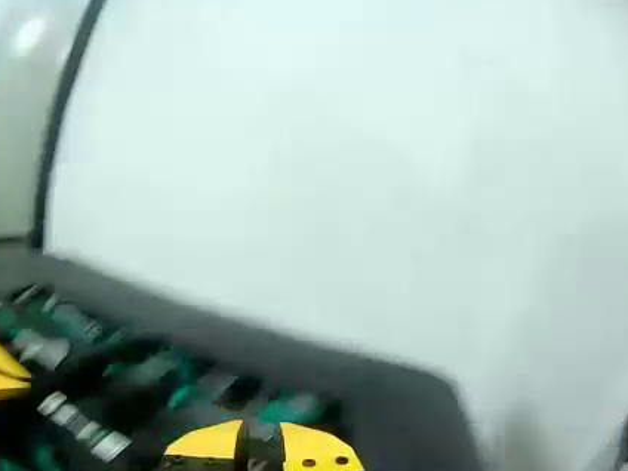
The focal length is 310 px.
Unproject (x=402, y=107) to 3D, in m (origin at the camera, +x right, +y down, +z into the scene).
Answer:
(0.176, -0.251, 0.559)

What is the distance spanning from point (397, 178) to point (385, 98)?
0.527 feet

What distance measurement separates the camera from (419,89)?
1.801 ft

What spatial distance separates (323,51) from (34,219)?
3.139ft

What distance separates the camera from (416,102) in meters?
0.552

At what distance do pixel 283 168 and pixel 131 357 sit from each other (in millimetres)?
432

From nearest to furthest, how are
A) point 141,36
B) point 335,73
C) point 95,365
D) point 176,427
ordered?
point 176,427
point 95,365
point 335,73
point 141,36

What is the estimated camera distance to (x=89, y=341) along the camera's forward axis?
32.4 centimetres

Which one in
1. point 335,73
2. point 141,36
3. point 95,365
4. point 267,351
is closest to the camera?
point 95,365

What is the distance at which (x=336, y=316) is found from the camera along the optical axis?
1.944 feet

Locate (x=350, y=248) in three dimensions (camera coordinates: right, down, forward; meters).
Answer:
(0.068, 0.023, 0.587)

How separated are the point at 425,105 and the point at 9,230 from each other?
4.229 ft

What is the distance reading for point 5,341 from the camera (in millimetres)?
234

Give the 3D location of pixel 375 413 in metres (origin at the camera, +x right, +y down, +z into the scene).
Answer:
(0.085, 0.220, 0.345)

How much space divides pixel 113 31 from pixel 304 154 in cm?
74.4

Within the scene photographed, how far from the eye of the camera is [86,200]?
681 mm

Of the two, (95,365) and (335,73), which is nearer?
(95,365)

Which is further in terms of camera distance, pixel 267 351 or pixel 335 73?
pixel 335 73

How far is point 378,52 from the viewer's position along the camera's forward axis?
0.557 metres

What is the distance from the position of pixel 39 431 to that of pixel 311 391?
1.056ft

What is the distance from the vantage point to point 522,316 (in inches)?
21.18

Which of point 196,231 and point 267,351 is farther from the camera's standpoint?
point 196,231

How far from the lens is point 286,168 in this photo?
60.0 centimetres
